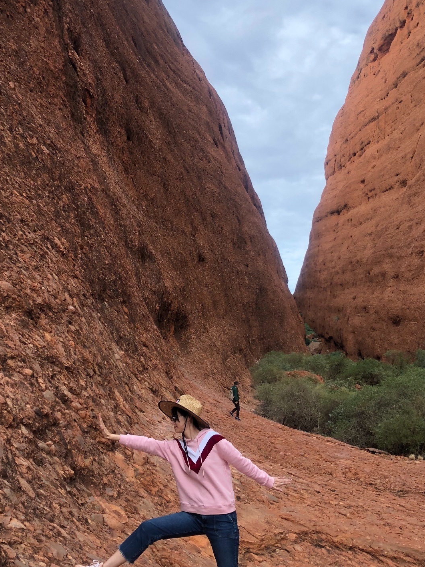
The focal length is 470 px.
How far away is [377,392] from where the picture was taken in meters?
12.0

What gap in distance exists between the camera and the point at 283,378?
54.7ft

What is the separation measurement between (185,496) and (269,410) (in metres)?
11.1

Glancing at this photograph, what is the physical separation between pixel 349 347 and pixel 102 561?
26140 mm

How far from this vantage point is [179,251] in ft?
53.7

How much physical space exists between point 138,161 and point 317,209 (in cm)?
2643

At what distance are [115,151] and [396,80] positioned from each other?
23080mm

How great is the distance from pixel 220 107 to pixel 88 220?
97.3 ft

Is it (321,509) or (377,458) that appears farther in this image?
(377,458)

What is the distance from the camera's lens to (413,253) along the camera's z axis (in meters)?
22.5

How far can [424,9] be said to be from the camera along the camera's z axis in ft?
89.9

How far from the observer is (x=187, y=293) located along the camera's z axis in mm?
15885

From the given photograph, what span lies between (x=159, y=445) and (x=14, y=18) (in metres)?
9.39

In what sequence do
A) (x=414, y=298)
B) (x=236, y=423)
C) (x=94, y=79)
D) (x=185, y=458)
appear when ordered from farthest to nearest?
1. (x=414, y=298)
2. (x=94, y=79)
3. (x=236, y=423)
4. (x=185, y=458)

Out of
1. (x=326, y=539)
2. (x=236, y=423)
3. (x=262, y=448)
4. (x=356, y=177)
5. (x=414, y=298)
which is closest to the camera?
(x=326, y=539)

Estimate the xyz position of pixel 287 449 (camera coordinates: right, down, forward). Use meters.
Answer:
(1.34, 2.96, 8.70)

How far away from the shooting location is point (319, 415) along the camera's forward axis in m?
12.5

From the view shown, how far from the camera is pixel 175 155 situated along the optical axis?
61.3 feet

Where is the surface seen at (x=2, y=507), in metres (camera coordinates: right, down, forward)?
(-1.21, 1.28, 2.76)

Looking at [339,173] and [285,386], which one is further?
[339,173]

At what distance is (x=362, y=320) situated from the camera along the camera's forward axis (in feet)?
86.4

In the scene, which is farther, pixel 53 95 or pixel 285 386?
pixel 285 386

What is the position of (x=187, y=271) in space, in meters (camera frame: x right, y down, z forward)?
(-0.88, -0.45, 16.67)
